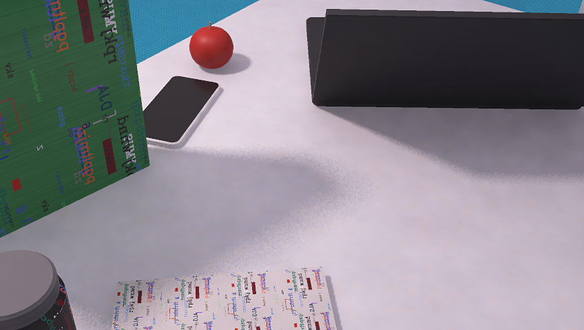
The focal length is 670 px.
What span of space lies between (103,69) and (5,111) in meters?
0.100

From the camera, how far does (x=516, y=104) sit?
853 millimetres

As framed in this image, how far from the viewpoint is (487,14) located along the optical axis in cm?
65.0

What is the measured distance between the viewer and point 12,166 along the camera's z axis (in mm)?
623

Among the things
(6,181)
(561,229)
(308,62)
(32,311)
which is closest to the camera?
(32,311)

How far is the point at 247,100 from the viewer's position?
33.98 inches

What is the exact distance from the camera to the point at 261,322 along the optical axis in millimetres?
569

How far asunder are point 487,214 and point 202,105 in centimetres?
36.6

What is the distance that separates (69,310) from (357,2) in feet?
2.580

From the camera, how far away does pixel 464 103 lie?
851mm

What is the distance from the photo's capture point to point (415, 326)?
58.2 cm

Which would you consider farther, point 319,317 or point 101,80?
point 101,80

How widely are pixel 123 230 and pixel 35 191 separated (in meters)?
0.093

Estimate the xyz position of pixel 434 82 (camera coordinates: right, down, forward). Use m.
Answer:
(0.168, -0.098, 0.789)

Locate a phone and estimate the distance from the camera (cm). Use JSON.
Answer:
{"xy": [178, 110], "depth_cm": 82.5}

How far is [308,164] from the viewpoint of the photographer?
0.759 meters

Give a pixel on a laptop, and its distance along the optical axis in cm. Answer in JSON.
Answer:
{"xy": [446, 59], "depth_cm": 73.3}

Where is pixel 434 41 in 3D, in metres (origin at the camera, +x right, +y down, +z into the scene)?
(0.147, -0.128, 0.693)

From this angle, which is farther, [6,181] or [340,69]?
[340,69]
